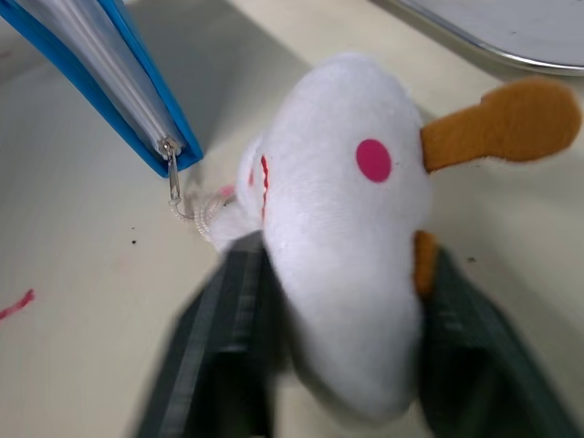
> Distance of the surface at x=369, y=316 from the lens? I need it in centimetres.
about 6.1 cm
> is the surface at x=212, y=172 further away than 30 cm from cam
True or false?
false
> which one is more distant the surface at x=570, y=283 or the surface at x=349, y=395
the surface at x=570, y=283
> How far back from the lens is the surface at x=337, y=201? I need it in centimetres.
about 6.7 cm
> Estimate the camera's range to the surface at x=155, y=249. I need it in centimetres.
about 13.2 cm
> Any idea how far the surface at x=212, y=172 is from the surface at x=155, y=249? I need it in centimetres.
about 3.7 cm
